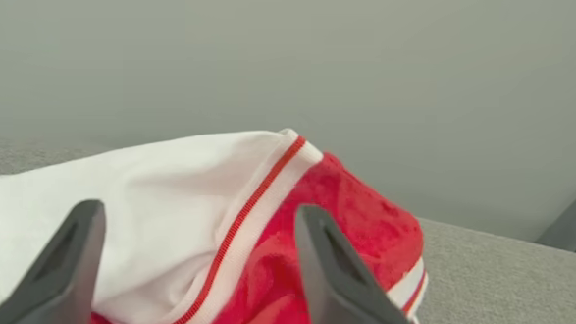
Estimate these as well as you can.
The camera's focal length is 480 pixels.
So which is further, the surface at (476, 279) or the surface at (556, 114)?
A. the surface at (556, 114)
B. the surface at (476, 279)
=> A
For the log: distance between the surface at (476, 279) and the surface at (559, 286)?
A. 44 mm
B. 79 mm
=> A
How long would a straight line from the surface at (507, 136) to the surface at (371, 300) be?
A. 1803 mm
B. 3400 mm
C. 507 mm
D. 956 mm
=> C
